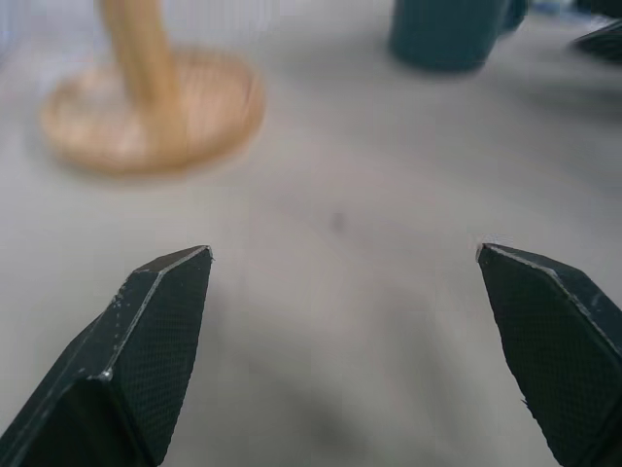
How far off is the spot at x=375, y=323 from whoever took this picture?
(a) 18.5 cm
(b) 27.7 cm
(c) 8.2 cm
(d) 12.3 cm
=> d
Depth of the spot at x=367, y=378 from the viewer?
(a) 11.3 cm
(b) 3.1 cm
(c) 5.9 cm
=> a
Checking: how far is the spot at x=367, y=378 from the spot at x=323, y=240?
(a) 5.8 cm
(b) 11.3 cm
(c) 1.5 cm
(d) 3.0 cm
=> a
